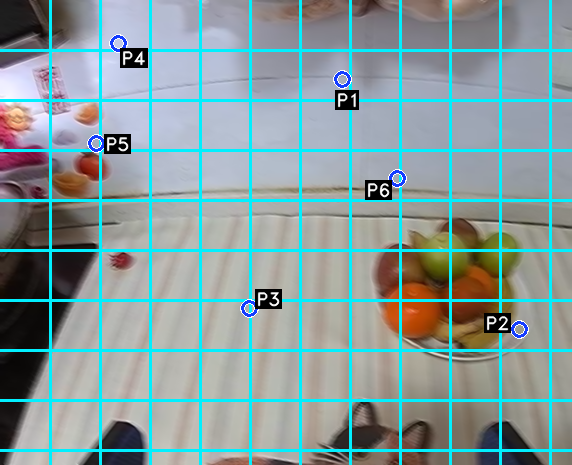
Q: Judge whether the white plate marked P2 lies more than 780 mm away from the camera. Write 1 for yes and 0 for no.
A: 0
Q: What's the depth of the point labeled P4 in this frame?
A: roughly 529 mm
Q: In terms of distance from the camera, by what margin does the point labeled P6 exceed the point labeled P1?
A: roughly 95 mm
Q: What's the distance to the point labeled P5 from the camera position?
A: roughly 642 mm
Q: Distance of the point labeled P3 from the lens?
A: roughly 553 mm
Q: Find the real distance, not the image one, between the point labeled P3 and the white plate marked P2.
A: roughly 345 mm
